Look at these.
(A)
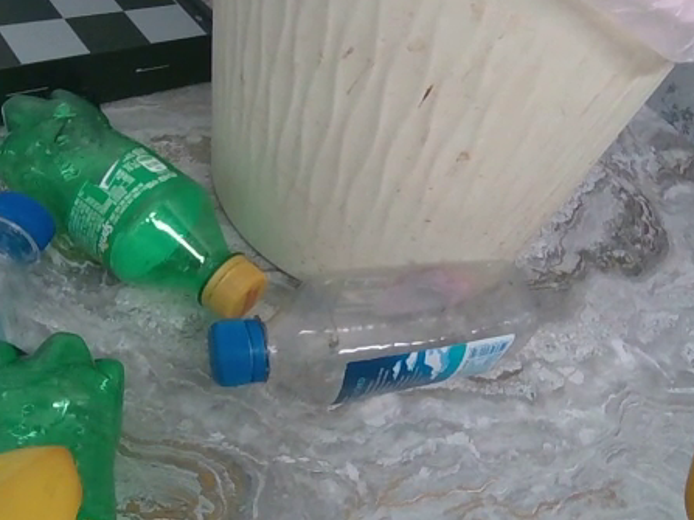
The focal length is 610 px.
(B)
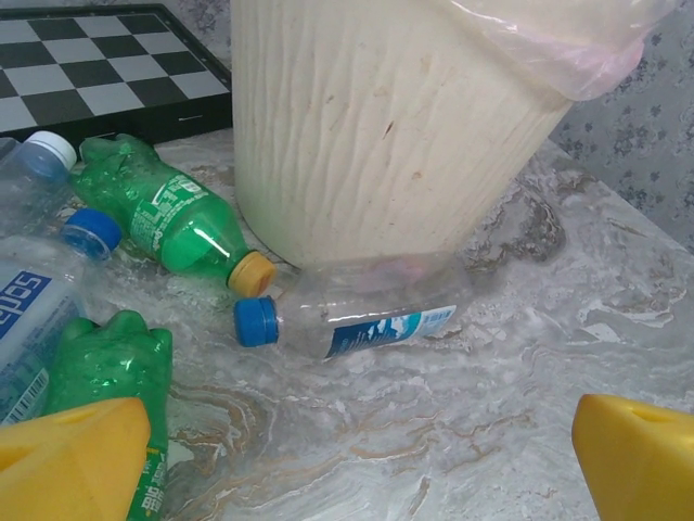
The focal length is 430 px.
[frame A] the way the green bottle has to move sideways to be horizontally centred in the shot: right.
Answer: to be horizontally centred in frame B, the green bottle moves right.
